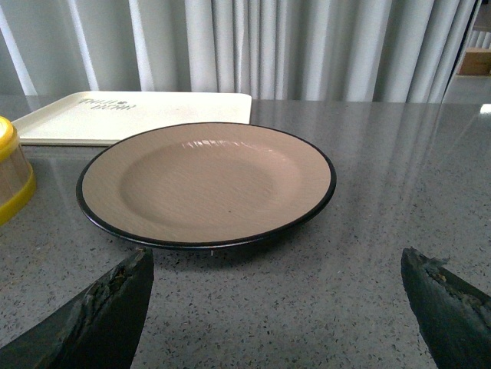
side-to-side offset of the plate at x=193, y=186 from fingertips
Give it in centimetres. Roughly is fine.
6 left
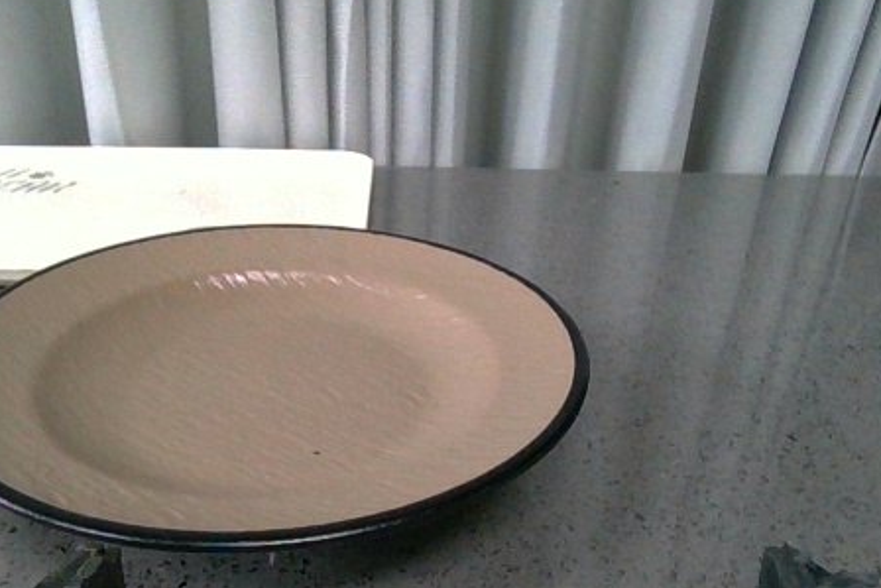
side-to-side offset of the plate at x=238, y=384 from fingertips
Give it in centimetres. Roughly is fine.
6 left
